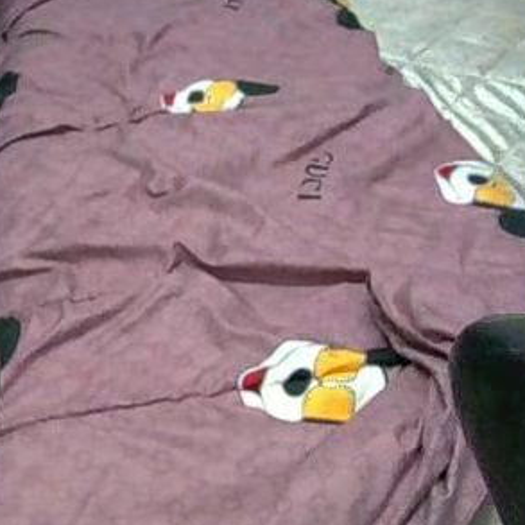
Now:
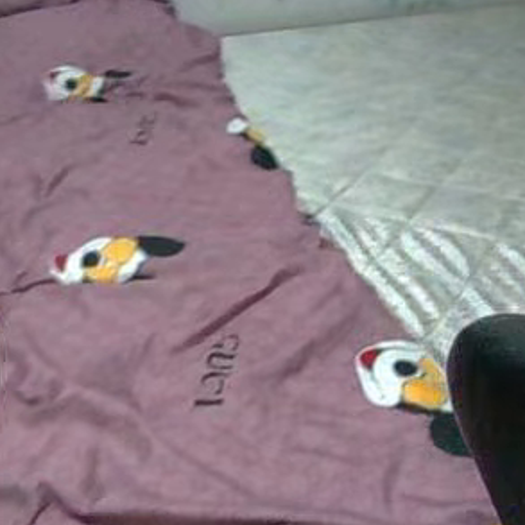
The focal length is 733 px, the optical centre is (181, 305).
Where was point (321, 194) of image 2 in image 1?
[401, 54]
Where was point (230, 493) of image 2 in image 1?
[331, 257]
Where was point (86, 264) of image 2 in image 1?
[193, 100]
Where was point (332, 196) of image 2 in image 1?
[411, 56]
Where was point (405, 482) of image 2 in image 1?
[478, 253]
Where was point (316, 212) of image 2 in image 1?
[397, 67]
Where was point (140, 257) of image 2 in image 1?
[240, 95]
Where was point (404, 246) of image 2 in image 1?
[477, 95]
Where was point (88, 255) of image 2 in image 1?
[194, 93]
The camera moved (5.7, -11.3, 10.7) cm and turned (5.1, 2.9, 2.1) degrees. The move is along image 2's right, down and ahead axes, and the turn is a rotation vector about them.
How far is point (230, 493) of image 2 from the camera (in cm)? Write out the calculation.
Match in image 1: (331, 257)
Lens distortion: small
With the camera's turn undone = (331, 257) rotated by (-5.1, -2.9, -2.1) degrees = (292, 318)
Disparity in y = 318 - 493 = -175 px
Pixels from centre = 318 - 305 = 13 px
Depth = (focal length * move down - pixels from centre * move ahead) / disparity = (733 * (-11.3) - 13 * 10.7) / (-175) = (-8282.9 - 139.1) / (-175) = -8422 / (-175) = 48.1 cm
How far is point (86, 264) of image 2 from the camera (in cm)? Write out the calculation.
Match in image 1: (193, 100)
Lens distortion: small
With the camera's turn undone = (193, 100) rotated by (-5.1, -2.9, -2.1) degrees = (150, 169)
Disparity in y = 169 - 264 = -95 px
Pixels from centre = 169 - 305 = -136 px
Depth = (focal length * move down - pixels from centre * move ahead) / disparity = (733 * (-11.3) - (-136) * 10.7) / (-95) = (-8282.9 - (-1455.2)) / (-95) = -6827.7 / (-95) = 71.9 cm
